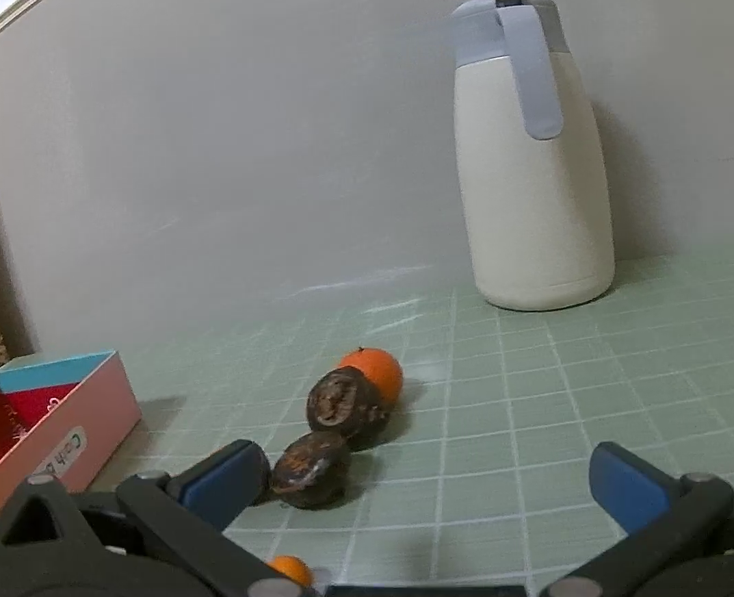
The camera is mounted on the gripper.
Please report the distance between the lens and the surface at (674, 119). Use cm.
Approx. 43 centimeters
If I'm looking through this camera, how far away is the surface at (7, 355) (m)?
Approx. 0.68 meters
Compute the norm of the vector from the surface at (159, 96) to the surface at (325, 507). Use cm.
Approx. 52 centimeters
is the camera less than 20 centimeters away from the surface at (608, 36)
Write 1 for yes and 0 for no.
0
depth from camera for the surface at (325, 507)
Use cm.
Approx. 22 centimeters
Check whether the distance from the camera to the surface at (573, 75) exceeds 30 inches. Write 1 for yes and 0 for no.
0
